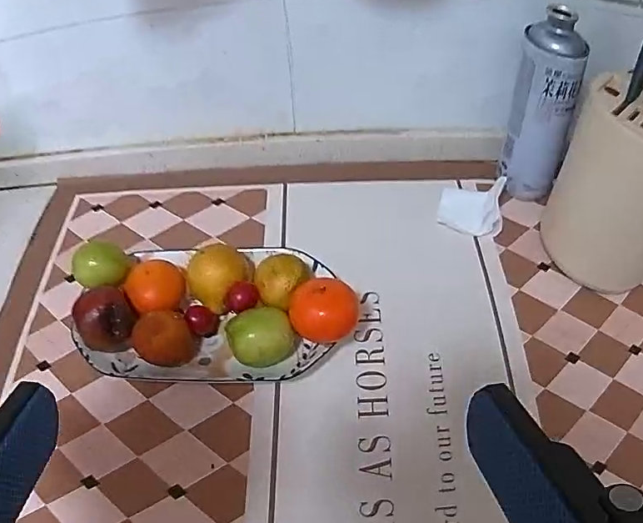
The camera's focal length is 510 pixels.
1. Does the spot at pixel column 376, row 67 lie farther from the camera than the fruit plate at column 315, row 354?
Yes
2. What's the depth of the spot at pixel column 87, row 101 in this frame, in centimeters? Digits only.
59.5
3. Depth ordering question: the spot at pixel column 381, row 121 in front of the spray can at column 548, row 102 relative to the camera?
No
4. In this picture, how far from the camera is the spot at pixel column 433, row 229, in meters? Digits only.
0.605
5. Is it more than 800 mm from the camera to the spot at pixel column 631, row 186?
No
